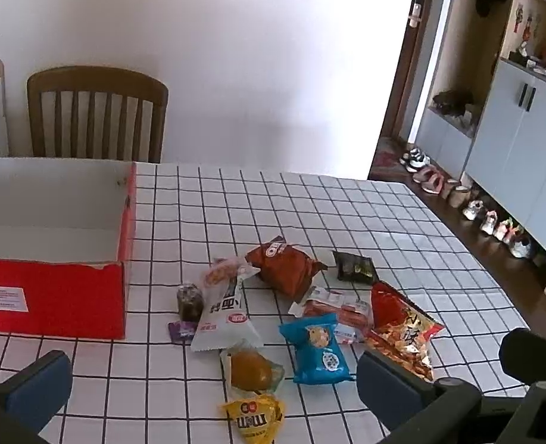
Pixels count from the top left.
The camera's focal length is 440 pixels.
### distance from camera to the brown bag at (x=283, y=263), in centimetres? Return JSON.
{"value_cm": 51.6}

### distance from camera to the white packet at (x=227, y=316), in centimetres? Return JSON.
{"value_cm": 43.8}

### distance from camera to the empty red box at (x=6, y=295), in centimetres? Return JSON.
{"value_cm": 36.2}

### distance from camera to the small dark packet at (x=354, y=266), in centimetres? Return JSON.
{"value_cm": 57.2}

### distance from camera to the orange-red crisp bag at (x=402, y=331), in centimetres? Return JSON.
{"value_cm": 43.6}

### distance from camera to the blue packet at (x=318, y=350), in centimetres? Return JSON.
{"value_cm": 42.0}

